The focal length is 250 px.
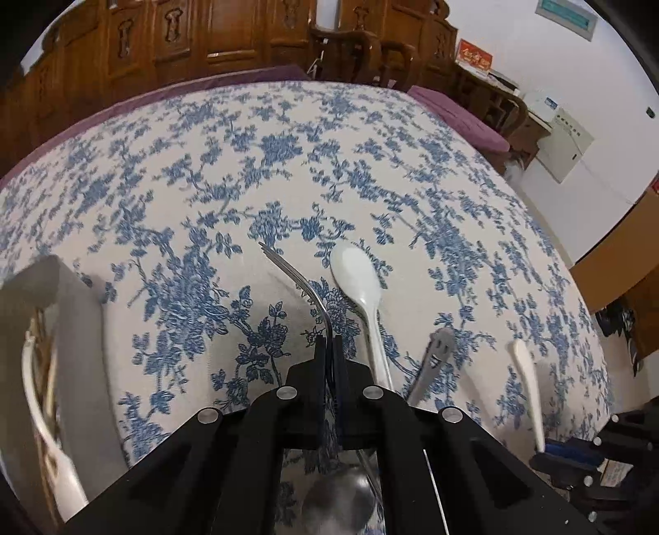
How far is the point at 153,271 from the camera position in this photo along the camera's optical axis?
158 mm

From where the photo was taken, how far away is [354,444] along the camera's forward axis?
6.5 cm

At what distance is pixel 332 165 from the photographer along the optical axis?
0.822ft

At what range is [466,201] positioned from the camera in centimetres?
26.8

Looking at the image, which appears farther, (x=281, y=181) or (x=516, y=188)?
(x=516, y=188)

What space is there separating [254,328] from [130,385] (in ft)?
0.318

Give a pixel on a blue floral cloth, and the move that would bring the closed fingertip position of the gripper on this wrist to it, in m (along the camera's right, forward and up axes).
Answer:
(288, 165), offset (-0.042, 0.108, 0.153)

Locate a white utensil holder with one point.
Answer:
[61, 329]

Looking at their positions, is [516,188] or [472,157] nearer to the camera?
[472,157]

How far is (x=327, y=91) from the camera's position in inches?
15.19

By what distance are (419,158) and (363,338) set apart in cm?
26.3

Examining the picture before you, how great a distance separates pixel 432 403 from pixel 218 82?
40.76 inches

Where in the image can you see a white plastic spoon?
(363, 288)

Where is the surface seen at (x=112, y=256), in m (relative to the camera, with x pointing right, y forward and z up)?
(-0.183, 0.155, 0.020)

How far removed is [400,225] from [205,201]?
178 mm

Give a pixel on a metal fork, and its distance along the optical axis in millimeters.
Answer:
(294, 276), 172 millimeters

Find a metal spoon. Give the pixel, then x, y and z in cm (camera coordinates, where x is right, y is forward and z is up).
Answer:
[435,358], at (7.5, 16.2, -5.5)

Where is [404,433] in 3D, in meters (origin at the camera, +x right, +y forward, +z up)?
(0.022, 0.061, -0.044)

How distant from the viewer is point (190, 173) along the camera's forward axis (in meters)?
0.215

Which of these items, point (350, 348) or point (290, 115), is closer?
point (350, 348)

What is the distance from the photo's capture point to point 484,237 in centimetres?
24.1

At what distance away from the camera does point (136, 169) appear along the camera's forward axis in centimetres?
20.9
